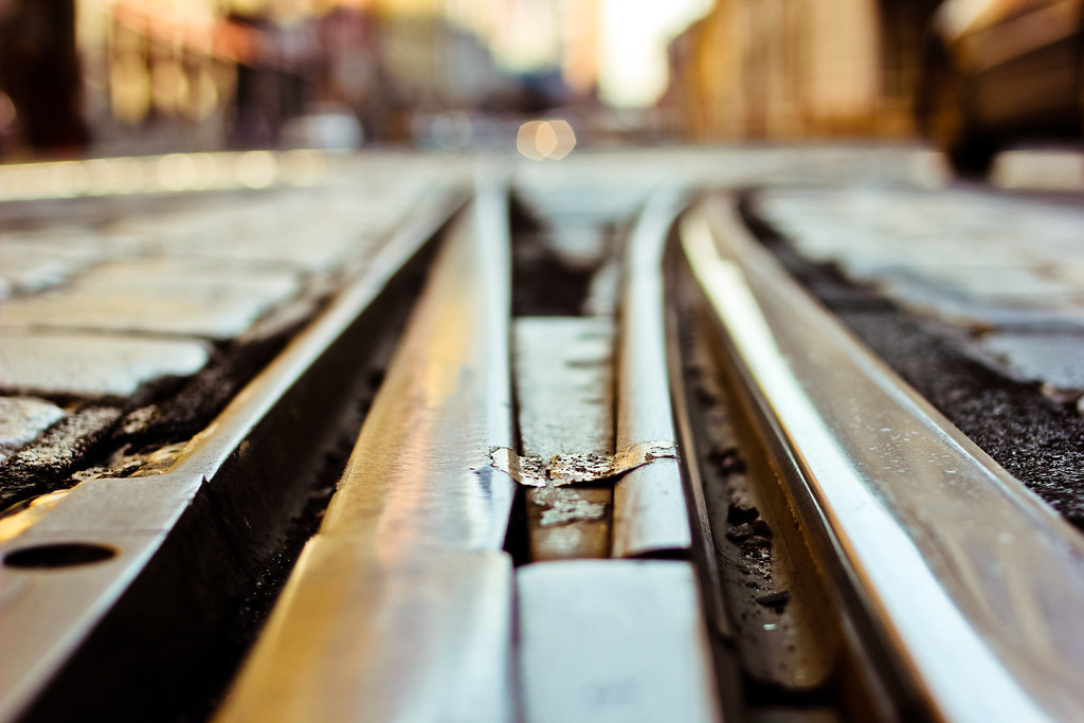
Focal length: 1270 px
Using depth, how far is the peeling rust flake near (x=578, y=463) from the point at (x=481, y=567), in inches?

7

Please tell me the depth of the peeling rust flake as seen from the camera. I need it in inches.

31

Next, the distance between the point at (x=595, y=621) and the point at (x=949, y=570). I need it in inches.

7

